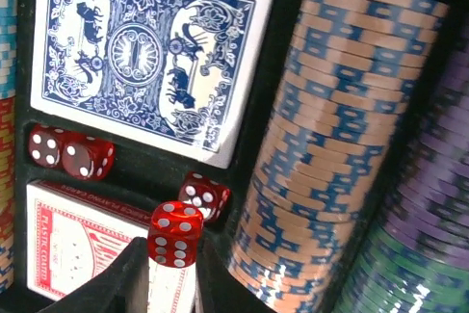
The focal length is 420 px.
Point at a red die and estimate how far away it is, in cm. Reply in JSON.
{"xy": [176, 221], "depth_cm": 15.2}
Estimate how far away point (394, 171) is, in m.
0.137
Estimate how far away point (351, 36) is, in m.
0.111
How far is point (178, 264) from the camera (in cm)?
15.3
